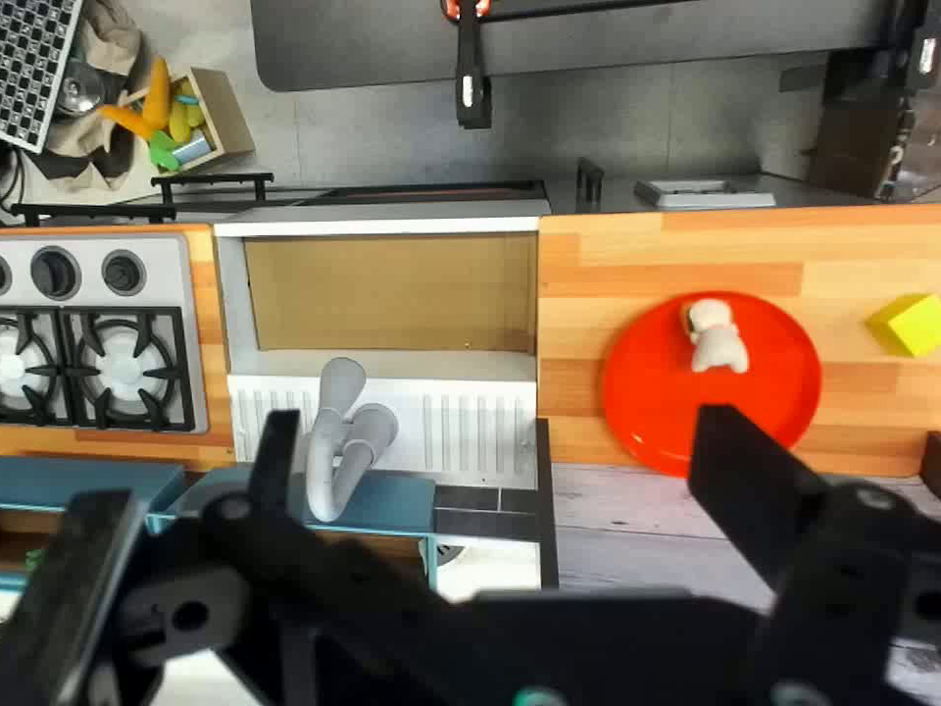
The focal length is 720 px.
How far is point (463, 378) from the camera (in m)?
0.734
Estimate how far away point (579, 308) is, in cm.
67.6
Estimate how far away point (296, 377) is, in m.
0.774
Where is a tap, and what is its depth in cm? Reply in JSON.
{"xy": [321, 470], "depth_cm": 51.9}
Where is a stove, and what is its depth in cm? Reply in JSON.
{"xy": [162, 265], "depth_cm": 74.7}
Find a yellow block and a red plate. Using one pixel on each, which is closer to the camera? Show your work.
Yellow block: pixel (915, 325), depth ≈ 59.9 cm
Red plate: pixel (652, 391), depth ≈ 67.1 cm
Comparison: 59.9 < 67.1
Answer: yellow block
